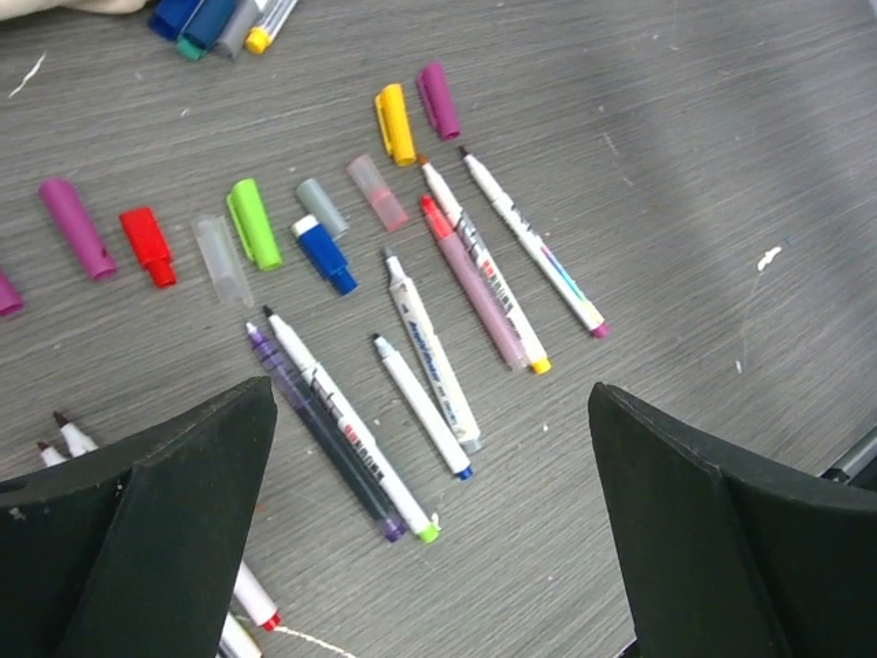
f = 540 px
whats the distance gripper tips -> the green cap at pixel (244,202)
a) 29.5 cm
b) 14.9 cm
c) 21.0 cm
b
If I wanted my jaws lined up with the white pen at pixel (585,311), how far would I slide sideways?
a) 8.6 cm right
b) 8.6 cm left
a
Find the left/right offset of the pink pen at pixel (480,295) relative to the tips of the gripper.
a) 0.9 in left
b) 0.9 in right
b
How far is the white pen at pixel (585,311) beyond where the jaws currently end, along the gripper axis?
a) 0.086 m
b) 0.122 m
b
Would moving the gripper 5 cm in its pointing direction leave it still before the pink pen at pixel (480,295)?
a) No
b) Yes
b
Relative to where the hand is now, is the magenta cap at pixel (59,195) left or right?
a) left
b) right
a
